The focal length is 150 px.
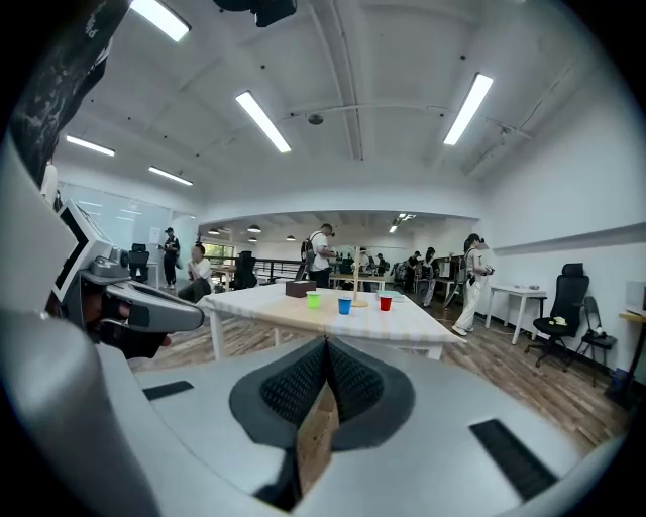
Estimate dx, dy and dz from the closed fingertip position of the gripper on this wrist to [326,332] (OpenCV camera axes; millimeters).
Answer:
(9, 249, 507)

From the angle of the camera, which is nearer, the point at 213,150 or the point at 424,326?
the point at 424,326

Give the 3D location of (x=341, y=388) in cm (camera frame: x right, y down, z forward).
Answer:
(1.0, 8.2, 8.2)

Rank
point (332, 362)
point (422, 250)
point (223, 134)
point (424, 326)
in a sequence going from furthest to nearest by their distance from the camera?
point (422, 250) → point (223, 134) → point (424, 326) → point (332, 362)

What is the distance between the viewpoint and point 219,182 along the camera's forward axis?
175.51 inches

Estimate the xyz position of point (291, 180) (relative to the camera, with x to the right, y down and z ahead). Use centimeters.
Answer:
(-95.7, -224.0, 385.1)

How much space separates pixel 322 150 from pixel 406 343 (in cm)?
421.9

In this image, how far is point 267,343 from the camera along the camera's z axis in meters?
1.81

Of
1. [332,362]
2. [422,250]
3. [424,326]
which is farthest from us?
[422,250]

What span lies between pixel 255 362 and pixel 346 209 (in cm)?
378.6

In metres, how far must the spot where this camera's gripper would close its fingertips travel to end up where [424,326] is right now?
0.68

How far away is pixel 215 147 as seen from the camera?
2.78m

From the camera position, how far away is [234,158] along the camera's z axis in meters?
3.33

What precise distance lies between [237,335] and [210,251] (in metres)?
4.59

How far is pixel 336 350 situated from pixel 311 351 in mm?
17

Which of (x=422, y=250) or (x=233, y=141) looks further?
(x=422, y=250)

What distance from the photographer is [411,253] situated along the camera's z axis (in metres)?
5.25

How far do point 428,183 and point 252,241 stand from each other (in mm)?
5927

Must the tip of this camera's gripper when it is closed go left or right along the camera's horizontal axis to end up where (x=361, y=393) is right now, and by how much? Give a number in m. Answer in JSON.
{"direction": "right", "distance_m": 0.026}

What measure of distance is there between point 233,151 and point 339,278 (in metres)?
4.17

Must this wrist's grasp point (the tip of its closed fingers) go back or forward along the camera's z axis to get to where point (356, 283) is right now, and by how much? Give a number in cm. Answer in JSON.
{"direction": "forward", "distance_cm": 86.9}

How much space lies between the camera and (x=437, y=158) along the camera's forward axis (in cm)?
255.8

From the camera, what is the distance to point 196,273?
7.814ft

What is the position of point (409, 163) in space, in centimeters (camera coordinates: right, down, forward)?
(203.1, -241.0, 307.8)

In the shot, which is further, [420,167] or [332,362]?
[420,167]

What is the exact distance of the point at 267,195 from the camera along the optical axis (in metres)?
4.06

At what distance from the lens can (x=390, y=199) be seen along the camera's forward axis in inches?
129.54
